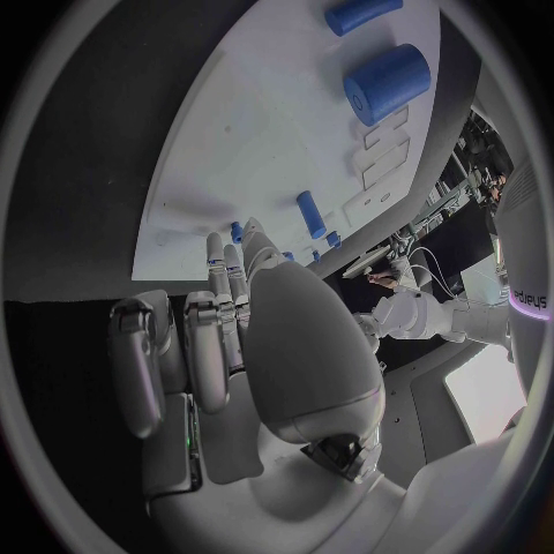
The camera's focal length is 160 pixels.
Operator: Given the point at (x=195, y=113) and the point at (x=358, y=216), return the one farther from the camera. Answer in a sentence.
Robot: Out of the point at (x=195, y=113) and the point at (x=358, y=216), the one further from the camera is the point at (x=358, y=216).
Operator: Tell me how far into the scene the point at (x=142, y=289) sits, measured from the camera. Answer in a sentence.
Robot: Relative to the camera, the point at (x=142, y=289) sits at a depth of 17.3 cm.
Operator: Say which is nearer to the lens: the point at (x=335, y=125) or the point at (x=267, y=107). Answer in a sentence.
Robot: Out of the point at (x=335, y=125) and the point at (x=267, y=107), closest to the camera is the point at (x=267, y=107).
